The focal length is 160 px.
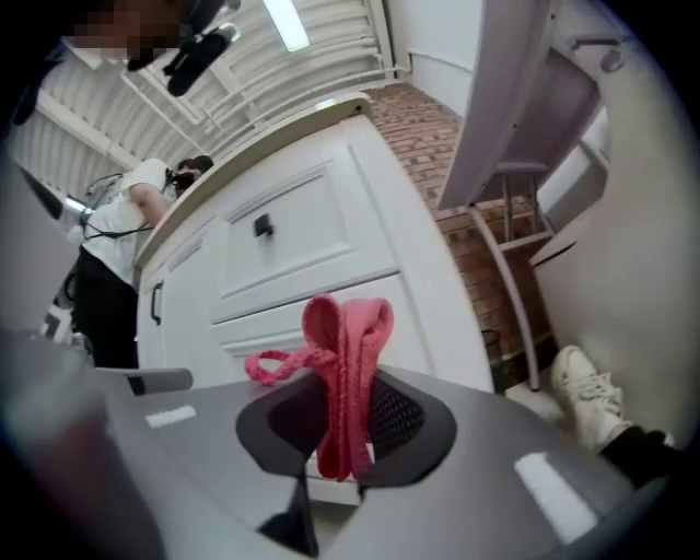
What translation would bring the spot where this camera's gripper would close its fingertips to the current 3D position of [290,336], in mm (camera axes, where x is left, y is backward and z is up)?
(58, -62, -9)

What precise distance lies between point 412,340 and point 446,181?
1.750 ft

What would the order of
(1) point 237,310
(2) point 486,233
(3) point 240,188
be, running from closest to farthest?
1. (1) point 237,310
2. (3) point 240,188
3. (2) point 486,233

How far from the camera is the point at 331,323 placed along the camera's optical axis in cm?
9.4

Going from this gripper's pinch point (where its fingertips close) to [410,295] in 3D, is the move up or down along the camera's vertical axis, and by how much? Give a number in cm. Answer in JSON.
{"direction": "up", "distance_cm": 3.7}

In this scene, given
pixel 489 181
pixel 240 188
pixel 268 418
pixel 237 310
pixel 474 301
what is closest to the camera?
pixel 268 418

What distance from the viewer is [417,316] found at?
0.14 metres

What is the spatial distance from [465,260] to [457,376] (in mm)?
615

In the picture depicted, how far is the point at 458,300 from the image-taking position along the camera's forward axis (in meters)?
0.14

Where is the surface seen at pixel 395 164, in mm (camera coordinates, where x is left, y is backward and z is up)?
(-59, -188, 151)

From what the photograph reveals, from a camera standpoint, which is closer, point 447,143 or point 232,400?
point 232,400

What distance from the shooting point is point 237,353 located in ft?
0.61

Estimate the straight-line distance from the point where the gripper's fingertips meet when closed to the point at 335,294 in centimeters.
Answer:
7.2

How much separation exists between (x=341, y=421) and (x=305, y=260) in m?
0.16

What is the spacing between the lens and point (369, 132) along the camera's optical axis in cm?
21.7

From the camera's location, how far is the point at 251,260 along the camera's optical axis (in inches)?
8.56

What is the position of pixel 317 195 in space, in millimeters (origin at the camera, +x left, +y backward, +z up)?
(45, -211, 115)

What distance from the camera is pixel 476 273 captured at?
22.26 inches

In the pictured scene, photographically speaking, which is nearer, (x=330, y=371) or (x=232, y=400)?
(x=232, y=400)

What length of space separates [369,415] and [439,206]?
67.9 cm

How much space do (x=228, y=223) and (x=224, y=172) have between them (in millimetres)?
149

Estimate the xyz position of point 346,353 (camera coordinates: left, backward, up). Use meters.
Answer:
(0.002, -0.087, -0.041)

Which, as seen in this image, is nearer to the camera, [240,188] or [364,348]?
[364,348]

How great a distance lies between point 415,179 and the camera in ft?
2.40

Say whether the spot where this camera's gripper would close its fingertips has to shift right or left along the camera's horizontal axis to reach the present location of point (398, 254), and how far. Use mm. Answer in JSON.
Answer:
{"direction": "right", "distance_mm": 55}

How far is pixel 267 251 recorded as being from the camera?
8.38 inches

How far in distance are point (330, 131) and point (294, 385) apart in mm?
367
